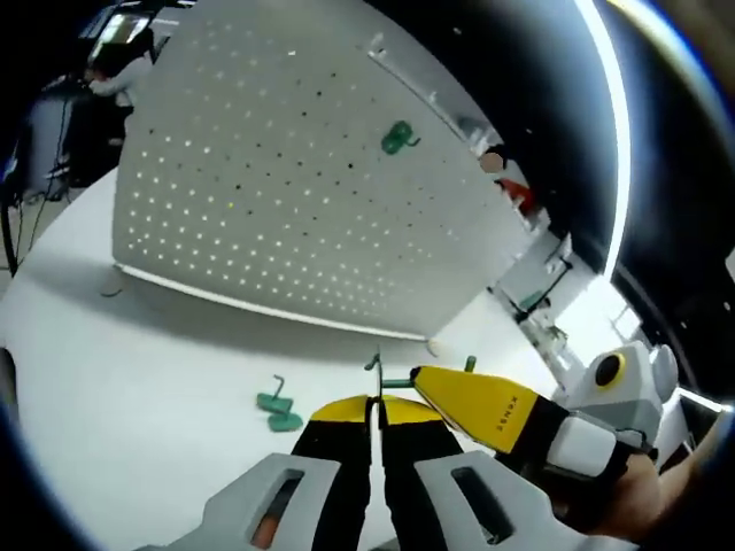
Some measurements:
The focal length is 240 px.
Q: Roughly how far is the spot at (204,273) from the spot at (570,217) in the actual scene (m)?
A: approximately 5.169m
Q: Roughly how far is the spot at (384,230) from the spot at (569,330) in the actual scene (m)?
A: approximately 5.287m
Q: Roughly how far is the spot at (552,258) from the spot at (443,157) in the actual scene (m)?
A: approximately 2.046m
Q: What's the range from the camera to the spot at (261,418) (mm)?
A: approximately 235mm
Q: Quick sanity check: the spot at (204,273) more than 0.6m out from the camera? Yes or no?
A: no
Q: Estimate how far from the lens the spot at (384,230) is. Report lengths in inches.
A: approximately 13.3in
